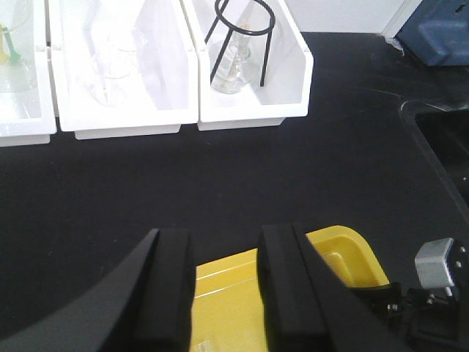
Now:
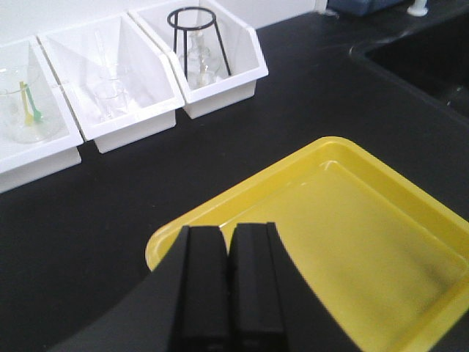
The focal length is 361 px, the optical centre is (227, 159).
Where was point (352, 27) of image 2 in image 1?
[414, 75]
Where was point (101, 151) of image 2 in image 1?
[78, 138]
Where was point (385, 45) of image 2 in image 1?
[440, 114]
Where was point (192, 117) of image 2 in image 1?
[200, 129]
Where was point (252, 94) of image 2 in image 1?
[278, 124]
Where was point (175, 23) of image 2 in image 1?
[222, 8]
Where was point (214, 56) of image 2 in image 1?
[253, 61]
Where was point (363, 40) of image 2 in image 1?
[420, 98]
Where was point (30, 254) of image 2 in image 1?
out of view
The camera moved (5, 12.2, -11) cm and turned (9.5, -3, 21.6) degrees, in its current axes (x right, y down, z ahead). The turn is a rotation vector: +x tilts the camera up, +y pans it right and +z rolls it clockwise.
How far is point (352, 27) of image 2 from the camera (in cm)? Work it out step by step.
In image 1: (414, 75)
Lens distortion: small
With the camera's turn undone = (414, 75) rotated by (-9.5, 3, -21.6) degrees = (397, 69)
Disparity in x = 397 - 352 = 45 px
Pixels from centre = 397 - 227 = 170 px
Depth = (focal length × move right - pixels from centre × move ahead) / disparity = (361 × 5 - 170 × (-11)) / 45 = (1805 - (-1870)) / 45 = 3675 / 45 = 81.7 cm
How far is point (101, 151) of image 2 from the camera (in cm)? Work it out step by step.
In image 1: (78, 138)
Lens distortion: small
With the camera's turn undone = (78, 138) rotated by (-9.5, 3, -21.6) degrees = (111, 249)
Disparity in y = 249 - 151 = 98 px
Pixels from centre = 249 - 159 = 90 px
Depth = (focal length × move down - pixels from centre × move ahead) / disparity = (361 × 12.2 - 90 × (-11)) / 98 = (4404.2 - (-990)) / 98 = 5394.2 / 98 = 55.0 cm
